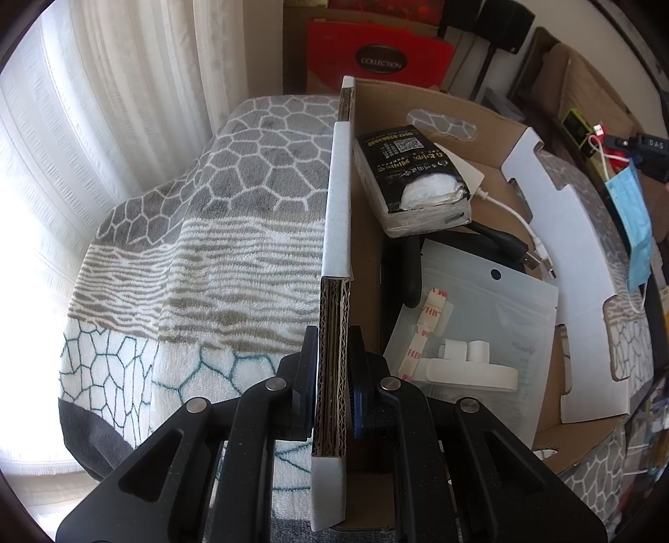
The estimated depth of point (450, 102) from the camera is 16.5 cm.
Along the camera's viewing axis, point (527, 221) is 17.9 cm out.
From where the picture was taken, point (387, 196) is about 13.3 cm away.
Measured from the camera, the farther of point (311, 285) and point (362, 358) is point (311, 285).
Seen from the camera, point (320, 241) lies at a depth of 16.0 cm.
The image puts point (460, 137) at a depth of 19.3 cm.
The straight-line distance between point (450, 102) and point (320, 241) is 16.1 cm.
